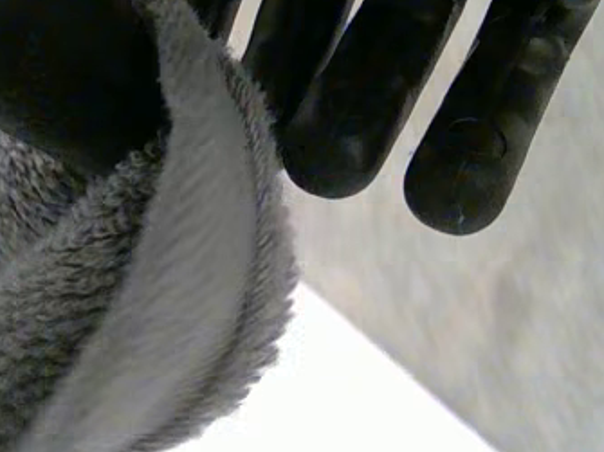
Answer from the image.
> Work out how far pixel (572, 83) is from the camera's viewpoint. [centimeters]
About 59.4 centimeters
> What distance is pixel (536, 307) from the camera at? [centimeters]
About 58.1 centimeters
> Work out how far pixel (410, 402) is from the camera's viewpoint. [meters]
About 0.585 meters
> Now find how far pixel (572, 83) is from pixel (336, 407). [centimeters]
About 32.3 centimeters
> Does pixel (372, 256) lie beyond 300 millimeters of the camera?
Yes
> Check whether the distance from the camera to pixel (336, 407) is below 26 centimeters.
No
